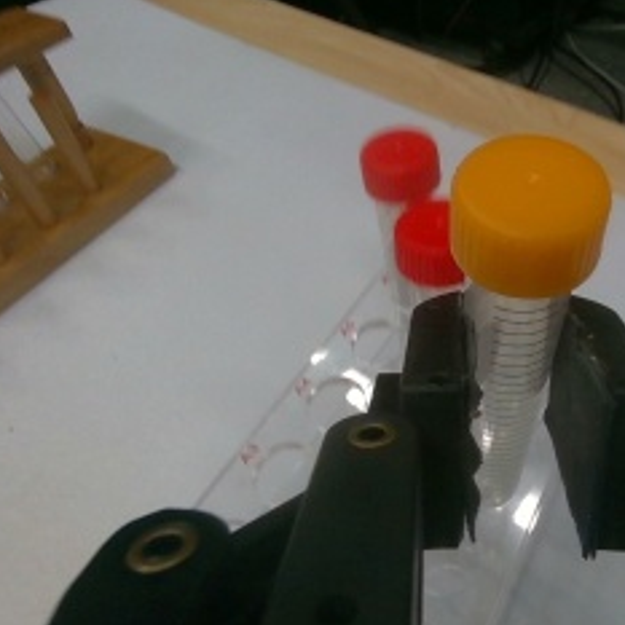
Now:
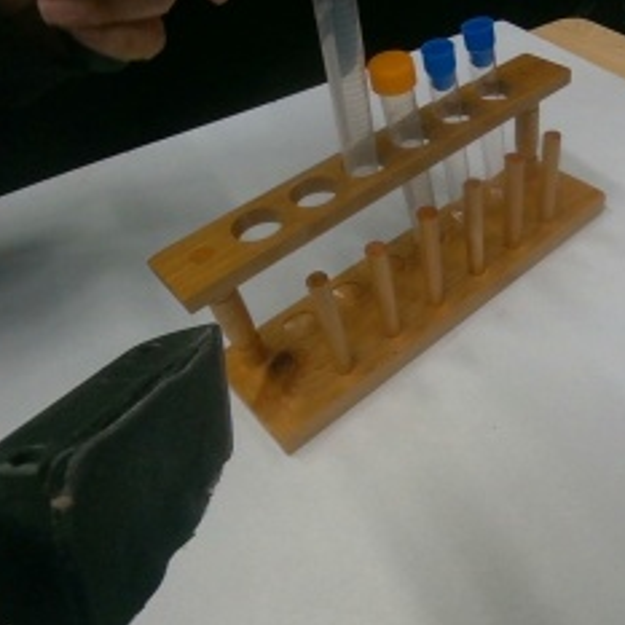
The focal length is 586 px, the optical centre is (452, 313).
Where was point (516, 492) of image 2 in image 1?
[25, 492]
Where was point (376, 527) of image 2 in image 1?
out of view
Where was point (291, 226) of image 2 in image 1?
out of view
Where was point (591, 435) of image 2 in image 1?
[121, 409]
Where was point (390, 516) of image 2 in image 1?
out of view
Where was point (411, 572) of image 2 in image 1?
out of view
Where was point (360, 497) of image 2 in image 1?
out of view
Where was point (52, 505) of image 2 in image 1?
on the gripper
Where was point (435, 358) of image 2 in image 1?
out of view
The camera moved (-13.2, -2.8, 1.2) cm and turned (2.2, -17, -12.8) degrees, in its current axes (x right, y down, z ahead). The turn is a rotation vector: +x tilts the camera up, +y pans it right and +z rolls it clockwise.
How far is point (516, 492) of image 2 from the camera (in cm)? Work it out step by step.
Same point in image 1: (25, 492)
Lens distortion: small
Without the rotation = (25, 492) rotated by (-2.2, 17, 12.8) degrees = (220, 420)
Parallax in x = 220 − 516 = -296 px
Pixels from centre = 220 − 452 = -232 px
Depth = (focal length × move right − pixels from centre × move ahead) / parallax = (586 × (-13.2) − (-232) × 1.2) / (-296) = (-7735.2 − (-278.4)) / (-296) = -7456.8 / (-296) = 25.2 cm
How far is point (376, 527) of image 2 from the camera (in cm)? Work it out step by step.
Same point in image 1: out of view, so can't triangulate
Depth by eye ≈ 24.3 cm
